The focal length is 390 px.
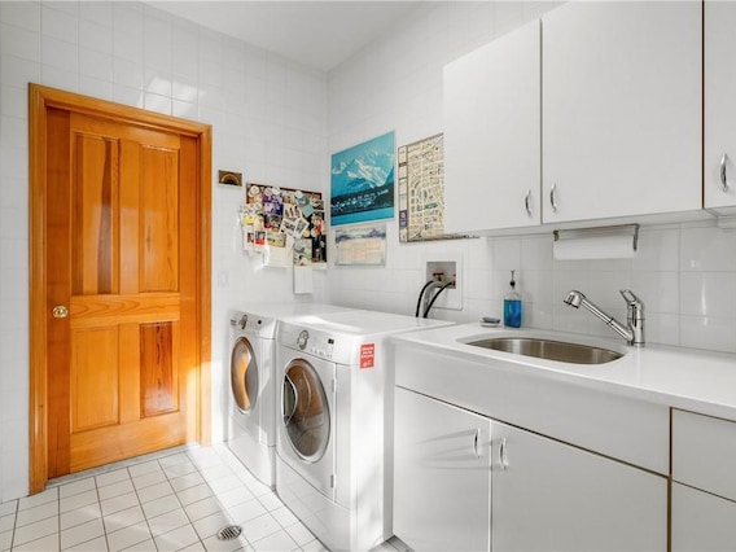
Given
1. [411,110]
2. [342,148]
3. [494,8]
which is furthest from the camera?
[342,148]

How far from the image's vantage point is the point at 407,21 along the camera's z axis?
249 centimetres

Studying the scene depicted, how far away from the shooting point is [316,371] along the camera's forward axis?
1744mm

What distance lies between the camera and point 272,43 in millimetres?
2829

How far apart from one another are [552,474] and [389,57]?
102 inches

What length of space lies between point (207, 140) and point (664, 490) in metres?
2.89

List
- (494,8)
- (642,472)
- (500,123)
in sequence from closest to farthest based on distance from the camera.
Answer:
(642,472) → (500,123) → (494,8)

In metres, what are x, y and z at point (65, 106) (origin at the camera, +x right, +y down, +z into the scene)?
(-1.68, -0.94, 2.26)

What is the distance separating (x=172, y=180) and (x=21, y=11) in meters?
1.05

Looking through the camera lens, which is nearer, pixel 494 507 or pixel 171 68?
pixel 494 507

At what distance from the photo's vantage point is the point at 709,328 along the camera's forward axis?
132cm

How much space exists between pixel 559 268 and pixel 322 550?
1.61 meters

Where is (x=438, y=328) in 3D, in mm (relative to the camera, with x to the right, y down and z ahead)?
(342, 252, 1868)

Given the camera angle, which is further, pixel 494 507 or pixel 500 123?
pixel 500 123

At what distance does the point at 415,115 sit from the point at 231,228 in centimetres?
146

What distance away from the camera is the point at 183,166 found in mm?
2697

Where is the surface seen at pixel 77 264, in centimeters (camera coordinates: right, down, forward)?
(-168, -6, 234)

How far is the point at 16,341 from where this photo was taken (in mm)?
2090

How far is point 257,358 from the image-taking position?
224 cm

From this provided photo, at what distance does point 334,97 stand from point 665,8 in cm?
243

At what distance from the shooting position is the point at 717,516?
2.72ft

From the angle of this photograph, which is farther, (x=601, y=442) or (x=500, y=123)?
(x=500, y=123)

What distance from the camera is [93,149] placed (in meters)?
2.39
